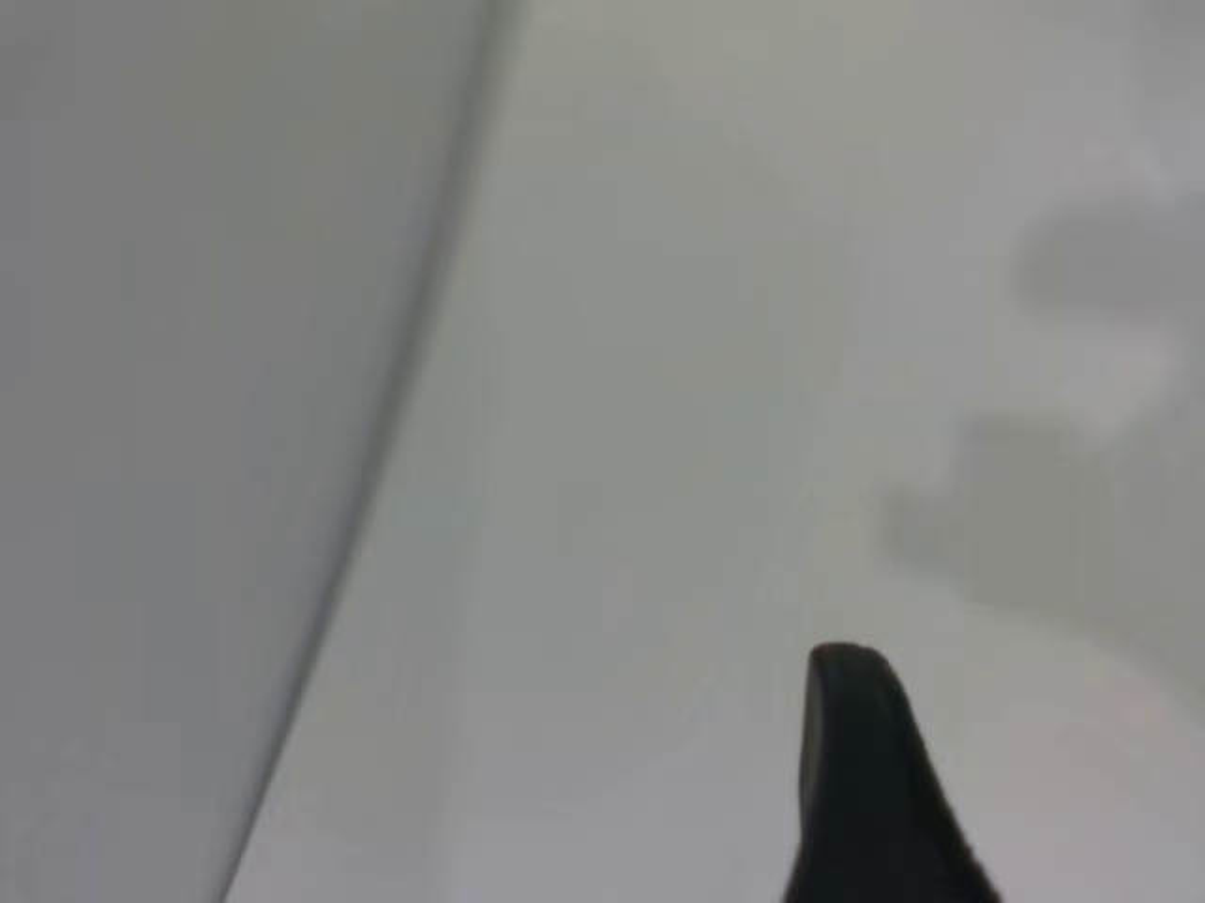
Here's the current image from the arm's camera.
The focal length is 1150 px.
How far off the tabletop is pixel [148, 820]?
It's 0.046 m up.
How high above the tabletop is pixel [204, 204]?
It's 0.047 m up.
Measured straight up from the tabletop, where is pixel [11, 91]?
Its height is 0.106 m.
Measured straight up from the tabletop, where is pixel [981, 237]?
It's 0.000 m up.
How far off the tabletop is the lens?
The camera is at 0.366 m.
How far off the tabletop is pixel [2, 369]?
Its height is 0.109 m.
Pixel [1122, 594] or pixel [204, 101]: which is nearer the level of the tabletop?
It's pixel [1122, 594].
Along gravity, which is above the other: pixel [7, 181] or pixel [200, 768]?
Pixel [7, 181] is higher.
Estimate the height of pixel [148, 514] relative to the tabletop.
It's 0.054 m up.
